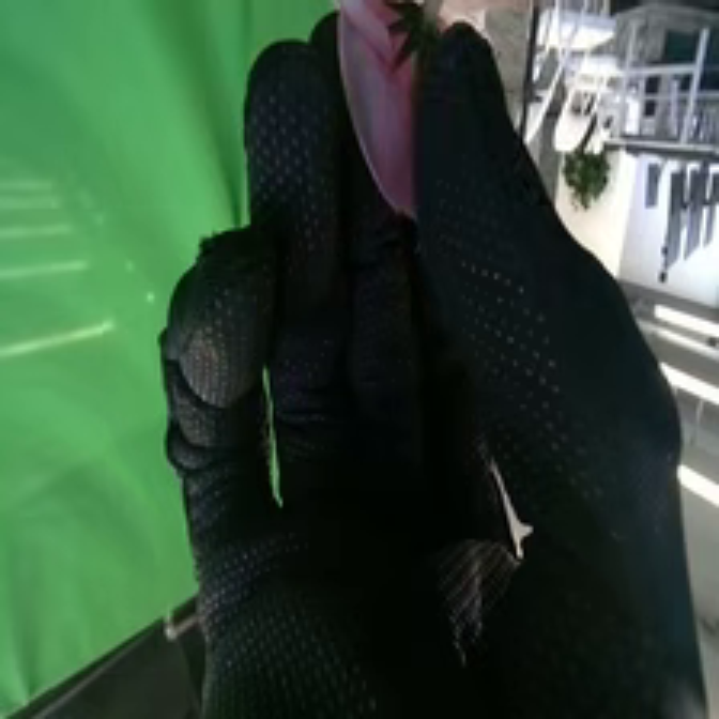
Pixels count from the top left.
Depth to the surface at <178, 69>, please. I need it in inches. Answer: roughly 40.6 in
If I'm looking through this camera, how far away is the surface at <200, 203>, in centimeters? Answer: roughly 114.6 cm
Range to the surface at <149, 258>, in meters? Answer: roughly 1.063 m
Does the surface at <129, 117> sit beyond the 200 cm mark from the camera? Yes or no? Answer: no
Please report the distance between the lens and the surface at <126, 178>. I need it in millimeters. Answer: roughly 979 mm
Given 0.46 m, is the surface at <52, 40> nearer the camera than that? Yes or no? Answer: no
